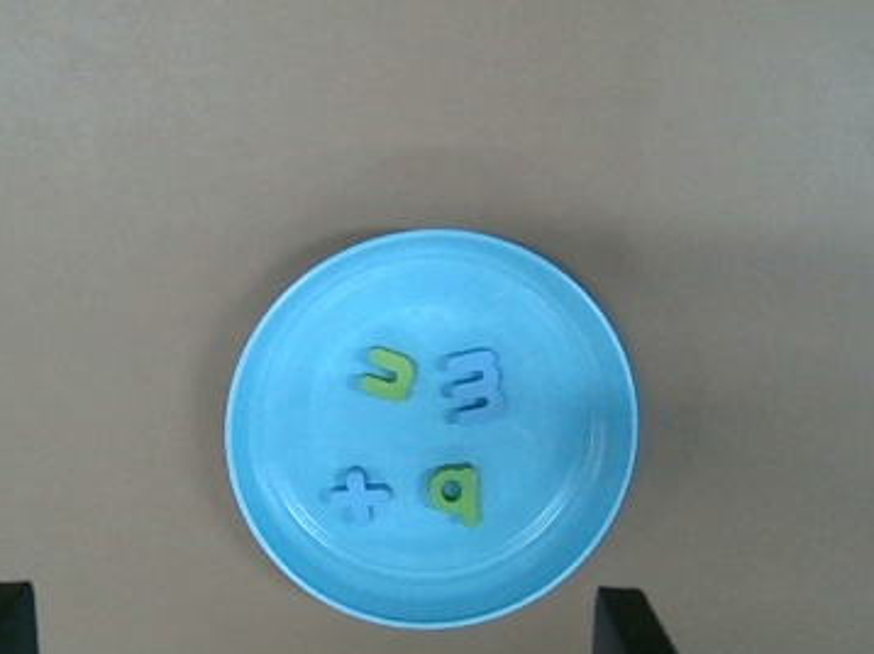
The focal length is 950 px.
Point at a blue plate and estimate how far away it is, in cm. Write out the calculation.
Location: (433, 413)
Opposite edges: (228, 429), (635, 429)
Size in the image = 635 - 228 = 407 px
Real size ≈ 19.9 cm
Distance = focal length · real size / size in the image = 950 · 19.9 / 407 = 46.4 cm
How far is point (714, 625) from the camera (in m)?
0.508
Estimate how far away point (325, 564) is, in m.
0.476
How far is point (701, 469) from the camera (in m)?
0.495
